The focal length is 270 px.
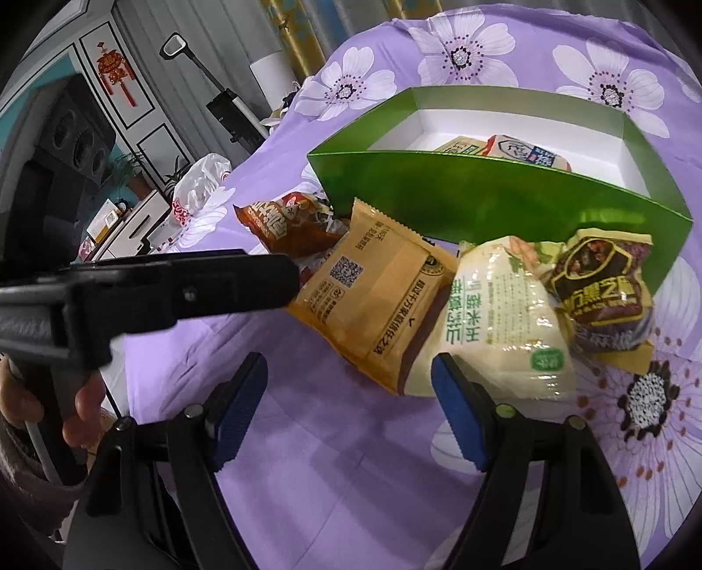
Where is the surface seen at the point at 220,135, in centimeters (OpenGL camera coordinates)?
(-94.3, 108.1, -153.4)

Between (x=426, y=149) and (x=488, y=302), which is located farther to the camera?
(x=426, y=149)

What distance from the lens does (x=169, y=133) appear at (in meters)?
1.649

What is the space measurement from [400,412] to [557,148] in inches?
12.41

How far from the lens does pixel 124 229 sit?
1422mm

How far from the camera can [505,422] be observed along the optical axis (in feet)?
0.213

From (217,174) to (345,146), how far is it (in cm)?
67.0

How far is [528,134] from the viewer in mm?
223

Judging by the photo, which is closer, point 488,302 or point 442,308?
point 488,302

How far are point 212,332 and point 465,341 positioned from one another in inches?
7.67

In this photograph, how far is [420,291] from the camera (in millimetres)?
135

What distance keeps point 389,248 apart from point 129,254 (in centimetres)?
217.4

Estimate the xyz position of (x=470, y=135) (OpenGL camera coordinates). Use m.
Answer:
(0.147, 0.189, -0.275)

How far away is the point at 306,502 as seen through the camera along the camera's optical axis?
0.337ft

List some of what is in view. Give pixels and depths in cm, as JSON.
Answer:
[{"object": "green box", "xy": [483, 193], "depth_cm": 13.3}, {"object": "purple flowered cloth", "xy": [351, 461], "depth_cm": 11.3}]

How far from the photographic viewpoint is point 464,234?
0.552 feet

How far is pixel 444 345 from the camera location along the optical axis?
4.81 inches

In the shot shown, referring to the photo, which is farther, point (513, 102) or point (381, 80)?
point (381, 80)
